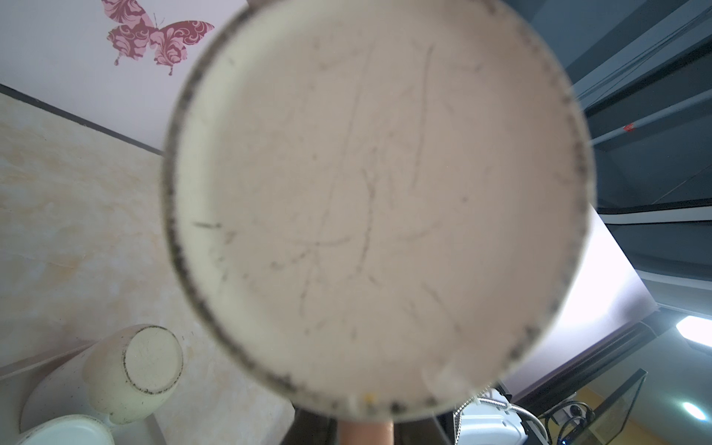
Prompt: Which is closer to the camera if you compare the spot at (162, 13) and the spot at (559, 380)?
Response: the spot at (162, 13)

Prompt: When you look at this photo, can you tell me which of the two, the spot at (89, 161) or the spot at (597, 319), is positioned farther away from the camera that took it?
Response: the spot at (597, 319)

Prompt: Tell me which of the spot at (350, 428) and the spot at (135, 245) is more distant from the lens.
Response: the spot at (135, 245)

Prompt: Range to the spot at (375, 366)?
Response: 6.2 cm

